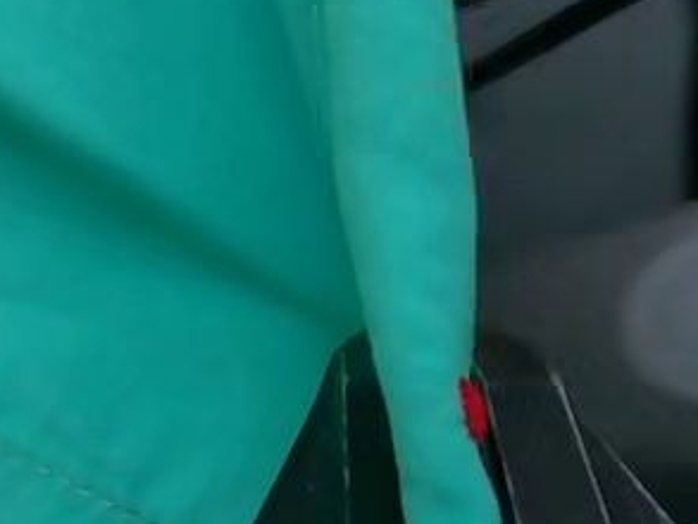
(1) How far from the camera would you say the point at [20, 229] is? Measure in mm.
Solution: 107 millimeters
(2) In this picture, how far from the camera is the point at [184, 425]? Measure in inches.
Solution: 4.0 inches
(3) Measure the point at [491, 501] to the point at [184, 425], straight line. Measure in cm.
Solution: 4.7 centimeters
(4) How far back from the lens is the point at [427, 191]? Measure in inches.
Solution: 2.8 inches
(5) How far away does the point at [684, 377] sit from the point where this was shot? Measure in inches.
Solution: 12.0 inches
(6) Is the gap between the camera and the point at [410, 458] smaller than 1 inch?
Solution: No
